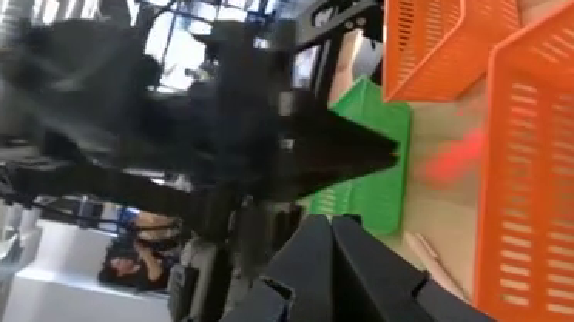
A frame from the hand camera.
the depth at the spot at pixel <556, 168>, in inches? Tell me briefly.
Approximately 10.1 inches.
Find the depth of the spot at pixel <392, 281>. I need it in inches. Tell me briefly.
Estimated at 2.9 inches.
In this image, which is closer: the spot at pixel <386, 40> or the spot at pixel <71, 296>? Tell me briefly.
The closer one is the spot at pixel <386, 40>.
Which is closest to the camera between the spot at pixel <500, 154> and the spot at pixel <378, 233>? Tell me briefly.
The spot at pixel <500, 154> is nearer the lens.
